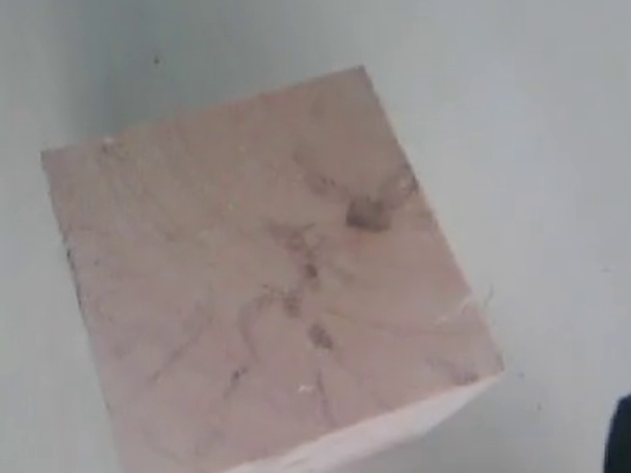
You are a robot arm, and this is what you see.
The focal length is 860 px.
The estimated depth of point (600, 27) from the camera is 0.324 m.
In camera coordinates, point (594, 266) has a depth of 0.287 m.
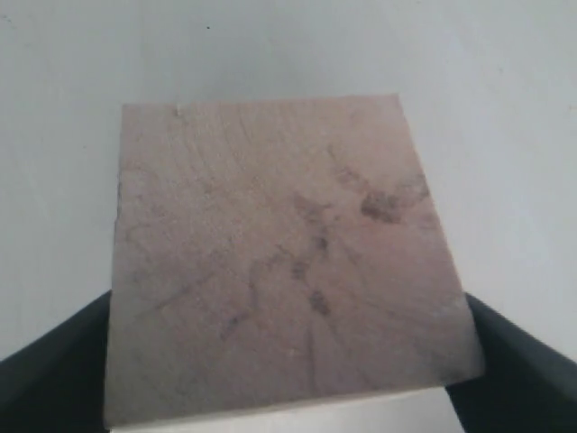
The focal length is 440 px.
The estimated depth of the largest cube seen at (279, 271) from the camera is 0.096 m.
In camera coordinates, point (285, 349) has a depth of 0.089 m.
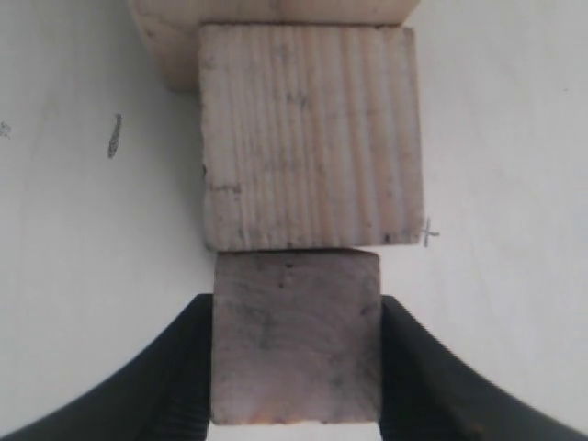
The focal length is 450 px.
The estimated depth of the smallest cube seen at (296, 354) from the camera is 0.090 m.
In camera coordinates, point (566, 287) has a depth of 0.161 m.
